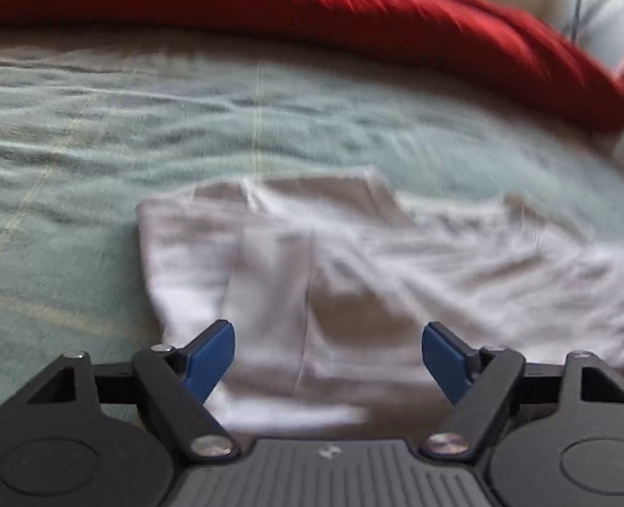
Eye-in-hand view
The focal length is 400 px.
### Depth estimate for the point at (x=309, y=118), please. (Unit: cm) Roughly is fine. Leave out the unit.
37

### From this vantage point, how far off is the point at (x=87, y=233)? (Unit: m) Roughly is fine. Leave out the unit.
0.21

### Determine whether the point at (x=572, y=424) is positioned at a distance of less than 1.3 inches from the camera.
No

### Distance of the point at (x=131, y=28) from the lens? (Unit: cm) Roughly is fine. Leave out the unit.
43

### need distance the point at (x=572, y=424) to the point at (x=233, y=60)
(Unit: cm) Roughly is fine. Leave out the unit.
47

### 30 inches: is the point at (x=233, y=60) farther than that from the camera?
No

